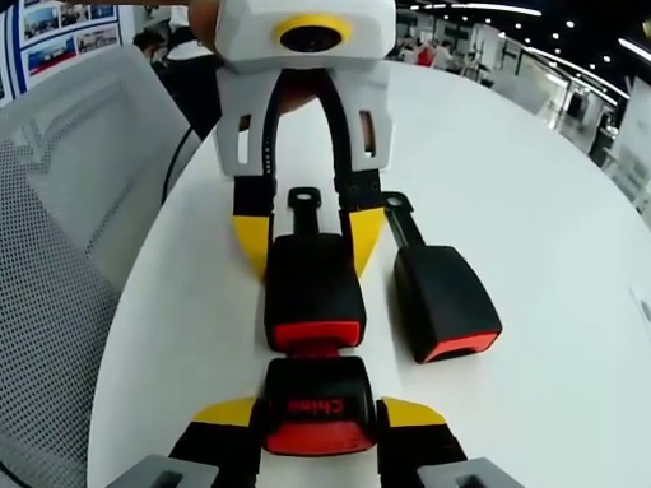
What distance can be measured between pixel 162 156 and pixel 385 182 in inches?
10.89

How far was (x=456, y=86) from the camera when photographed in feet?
2.905

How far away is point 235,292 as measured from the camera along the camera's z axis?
17.1 centimetres

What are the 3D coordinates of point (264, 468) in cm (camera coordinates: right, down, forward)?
(-2.9, 11.0, 9.7)

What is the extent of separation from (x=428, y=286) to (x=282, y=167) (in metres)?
0.204

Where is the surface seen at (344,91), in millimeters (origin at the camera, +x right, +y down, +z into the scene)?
(12, -85, 133)

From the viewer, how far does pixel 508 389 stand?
0.415ft

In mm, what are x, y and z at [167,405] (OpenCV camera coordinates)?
(-88, 89, 113)

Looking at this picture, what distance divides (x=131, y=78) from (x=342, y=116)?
0.309m

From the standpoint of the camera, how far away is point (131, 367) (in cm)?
12.5

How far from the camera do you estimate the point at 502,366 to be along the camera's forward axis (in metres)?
0.138

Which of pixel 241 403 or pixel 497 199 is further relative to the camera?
pixel 497 199

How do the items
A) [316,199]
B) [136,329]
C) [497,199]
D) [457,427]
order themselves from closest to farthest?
[457,427] → [136,329] → [316,199] → [497,199]

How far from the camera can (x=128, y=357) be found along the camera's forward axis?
12.9 centimetres

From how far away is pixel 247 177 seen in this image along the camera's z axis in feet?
0.474

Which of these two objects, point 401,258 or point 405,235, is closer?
point 401,258

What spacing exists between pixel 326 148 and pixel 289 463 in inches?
12.44

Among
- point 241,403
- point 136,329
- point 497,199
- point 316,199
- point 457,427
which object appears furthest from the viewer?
point 497,199

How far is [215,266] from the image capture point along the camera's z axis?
18.5 cm

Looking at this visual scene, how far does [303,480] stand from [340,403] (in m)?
0.050

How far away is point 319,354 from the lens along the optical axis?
130 mm

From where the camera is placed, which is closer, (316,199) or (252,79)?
(252,79)

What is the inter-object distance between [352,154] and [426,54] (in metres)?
5.618
